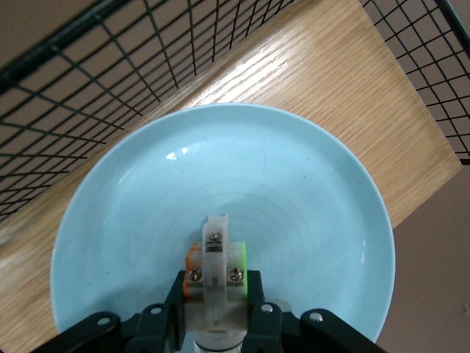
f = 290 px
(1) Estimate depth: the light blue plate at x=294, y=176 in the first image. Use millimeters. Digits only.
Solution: 173
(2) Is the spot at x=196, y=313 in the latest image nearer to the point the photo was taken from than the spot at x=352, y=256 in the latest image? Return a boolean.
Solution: True
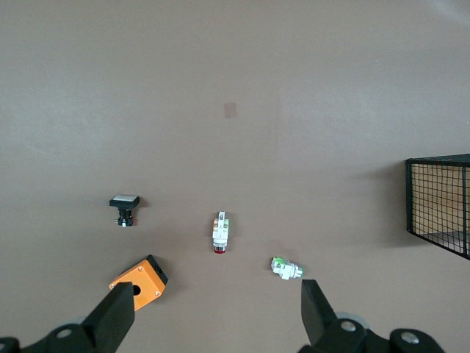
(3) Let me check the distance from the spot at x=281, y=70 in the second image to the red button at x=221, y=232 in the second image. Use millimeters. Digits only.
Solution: 344
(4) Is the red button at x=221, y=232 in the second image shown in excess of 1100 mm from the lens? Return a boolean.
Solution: False
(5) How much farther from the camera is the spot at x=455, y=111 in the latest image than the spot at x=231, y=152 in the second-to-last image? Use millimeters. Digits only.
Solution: 413
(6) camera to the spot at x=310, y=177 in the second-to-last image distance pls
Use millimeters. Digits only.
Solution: 174
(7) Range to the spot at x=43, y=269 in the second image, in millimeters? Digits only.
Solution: 604
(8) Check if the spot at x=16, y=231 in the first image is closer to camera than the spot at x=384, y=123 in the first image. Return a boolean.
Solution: True
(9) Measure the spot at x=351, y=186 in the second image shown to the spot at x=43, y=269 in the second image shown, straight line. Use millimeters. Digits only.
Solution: 678
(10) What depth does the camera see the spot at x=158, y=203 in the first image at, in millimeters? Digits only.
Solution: 161
